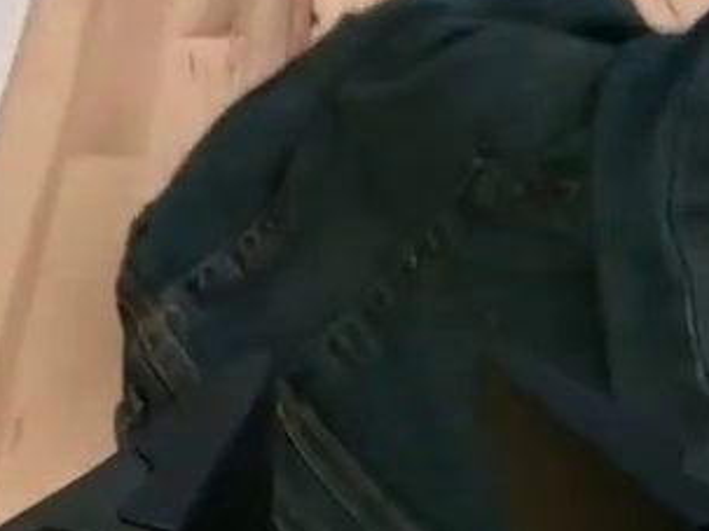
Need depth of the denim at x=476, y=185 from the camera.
30.6 cm.
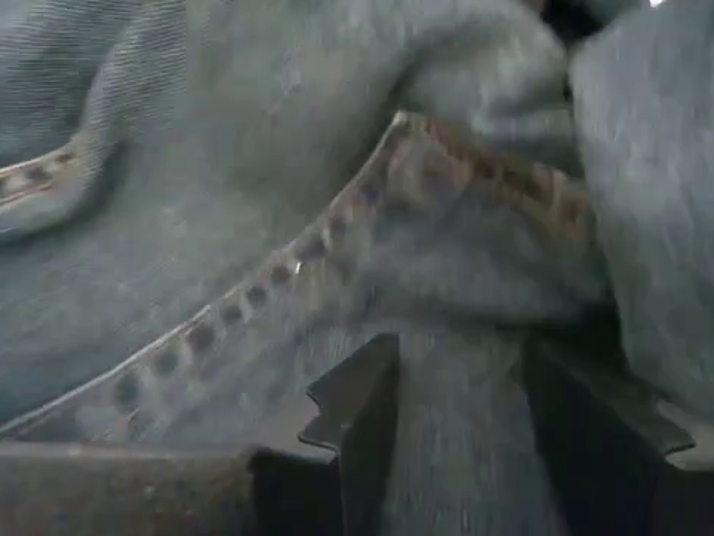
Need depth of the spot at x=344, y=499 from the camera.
6.2 cm.
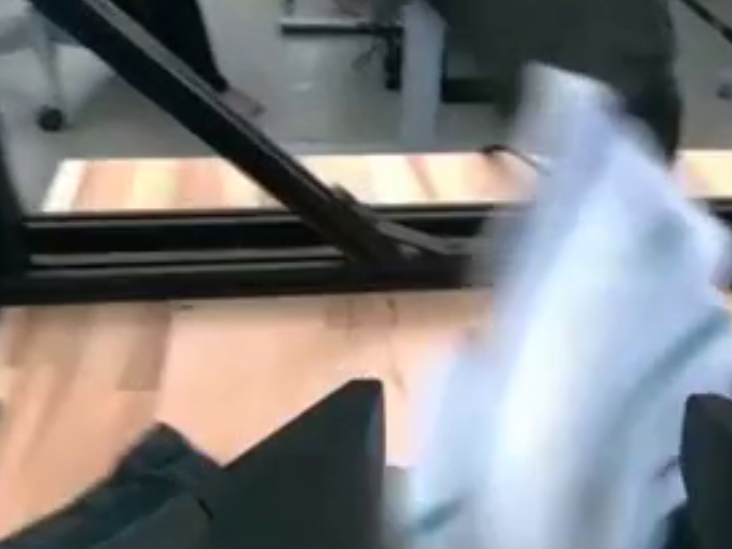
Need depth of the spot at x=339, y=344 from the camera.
49.7 cm.
